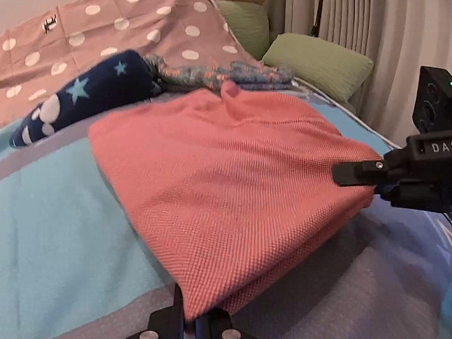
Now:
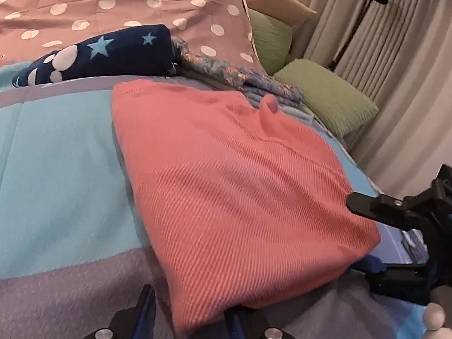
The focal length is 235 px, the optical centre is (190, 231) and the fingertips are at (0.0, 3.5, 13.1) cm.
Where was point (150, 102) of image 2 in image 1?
[122, 133]
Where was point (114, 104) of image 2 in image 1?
[93, 147]
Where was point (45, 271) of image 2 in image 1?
[68, 332]
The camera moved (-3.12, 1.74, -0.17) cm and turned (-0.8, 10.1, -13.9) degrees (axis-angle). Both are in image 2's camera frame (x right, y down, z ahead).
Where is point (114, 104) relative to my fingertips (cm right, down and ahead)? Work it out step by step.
Match in image 1: (93, 147)
Lens distortion: too large to triangulate
Depth ≈ 19.6 cm
Right of the camera ≈ -7.4 cm
Down from the camera ≈ -12.4 cm
From the fingertips = (right, down, depth) - fingertips = (-7.4, -12.4, 19.6) - (0.0, 3.5, 13.1) = (-7.4, -15.9, 6.5) cm
Would closing now pinch that exact spot? no
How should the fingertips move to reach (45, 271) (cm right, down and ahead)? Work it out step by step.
Match in image 1: (68, 332)
Lens distortion: too large to triangulate
Depth ≈ 11.3 cm
Right of the camera ≈ -8.2 cm
Down from the camera ≈ 2.3 cm
From the fingertips = (right, down, depth) - fingertips = (-8.2, 2.3, 11.3) - (0.0, 3.5, 13.1) = (-8.2, -1.2, -1.8) cm
Would closing now pinch that exact spot? no
